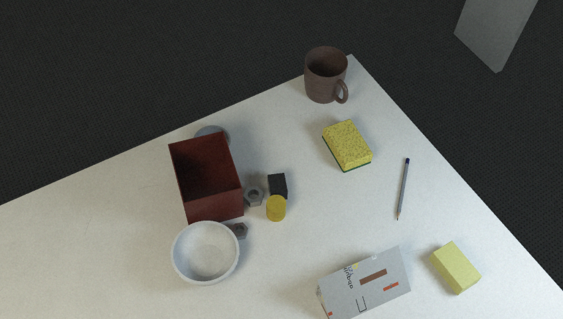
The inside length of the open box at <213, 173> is 0.117 m.
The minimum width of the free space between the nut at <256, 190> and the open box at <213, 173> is 0.007 m.
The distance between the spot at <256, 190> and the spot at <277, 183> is 0.039 m.
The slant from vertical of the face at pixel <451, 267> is 89°.
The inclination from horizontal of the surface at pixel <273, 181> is 0°.
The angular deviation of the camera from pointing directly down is 34°.
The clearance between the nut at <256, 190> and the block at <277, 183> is 0.011 m.
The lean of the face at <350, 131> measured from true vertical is 90°.
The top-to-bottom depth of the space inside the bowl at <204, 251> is 0.035 m.
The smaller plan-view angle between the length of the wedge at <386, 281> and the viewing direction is 63°.
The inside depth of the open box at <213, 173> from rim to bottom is 0.093 m.
